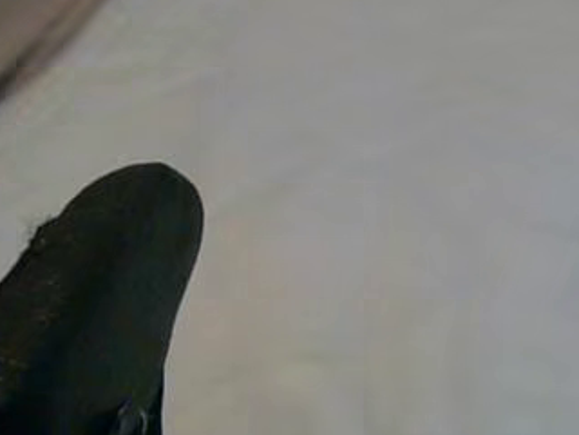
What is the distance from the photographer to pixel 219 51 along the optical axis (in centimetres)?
50.9

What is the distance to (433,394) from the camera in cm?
30.5

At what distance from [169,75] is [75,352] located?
45.0cm

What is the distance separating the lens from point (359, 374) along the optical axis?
1.041ft

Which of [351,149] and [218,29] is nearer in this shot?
[351,149]

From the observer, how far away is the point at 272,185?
1.327 feet

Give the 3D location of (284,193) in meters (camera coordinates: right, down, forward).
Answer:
(-0.002, -0.014, 0.398)

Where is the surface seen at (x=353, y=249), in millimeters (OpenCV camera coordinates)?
(32, 15, 362)

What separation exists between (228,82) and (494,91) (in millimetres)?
171

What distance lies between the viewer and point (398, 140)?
1.345 ft

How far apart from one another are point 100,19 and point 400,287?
0.359 m

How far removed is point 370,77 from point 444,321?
0.188 metres

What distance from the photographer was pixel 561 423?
0.286 meters

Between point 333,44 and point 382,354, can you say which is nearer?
point 382,354

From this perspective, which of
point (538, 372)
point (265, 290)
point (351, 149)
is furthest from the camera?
point (351, 149)

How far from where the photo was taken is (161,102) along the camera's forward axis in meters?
0.480

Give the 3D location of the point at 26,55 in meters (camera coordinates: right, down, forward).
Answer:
(-0.194, -0.121, 0.562)

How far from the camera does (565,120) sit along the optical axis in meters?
0.397

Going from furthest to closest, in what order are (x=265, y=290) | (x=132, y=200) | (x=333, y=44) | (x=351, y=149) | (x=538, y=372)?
(x=333, y=44) > (x=351, y=149) > (x=265, y=290) > (x=538, y=372) > (x=132, y=200)

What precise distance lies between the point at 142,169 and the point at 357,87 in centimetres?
36.2

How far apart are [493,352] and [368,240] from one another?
0.085 m

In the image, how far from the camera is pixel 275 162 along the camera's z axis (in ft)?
1.369

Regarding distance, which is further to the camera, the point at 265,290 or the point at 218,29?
the point at 218,29
